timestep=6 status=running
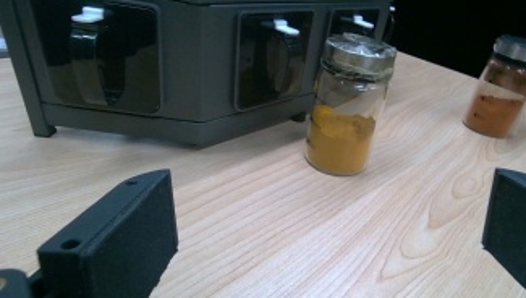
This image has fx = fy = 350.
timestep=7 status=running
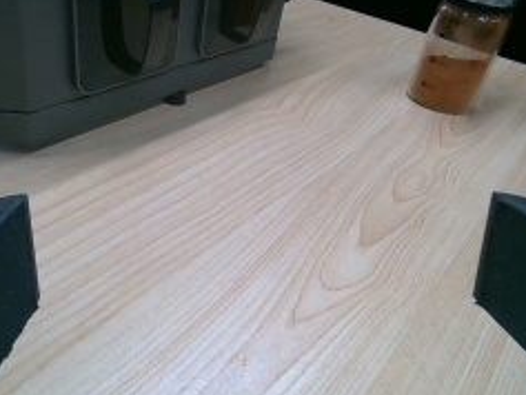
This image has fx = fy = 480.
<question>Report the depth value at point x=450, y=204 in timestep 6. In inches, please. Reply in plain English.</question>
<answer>Estimated at 12.2 in.</answer>
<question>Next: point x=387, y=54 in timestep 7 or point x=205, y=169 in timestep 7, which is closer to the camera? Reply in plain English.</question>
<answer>Pretty sure it's point x=205, y=169 in timestep 7.</answer>
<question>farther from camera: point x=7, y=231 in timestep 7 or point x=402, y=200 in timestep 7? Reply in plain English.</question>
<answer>I'd go with point x=402, y=200 in timestep 7.</answer>
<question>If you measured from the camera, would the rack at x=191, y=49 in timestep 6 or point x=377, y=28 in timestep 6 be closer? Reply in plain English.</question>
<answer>The rack at x=191, y=49 in timestep 6 is closest.</answer>
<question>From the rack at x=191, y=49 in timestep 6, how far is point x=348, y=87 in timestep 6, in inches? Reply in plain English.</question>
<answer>About 5.3 in, straight-line.</answer>
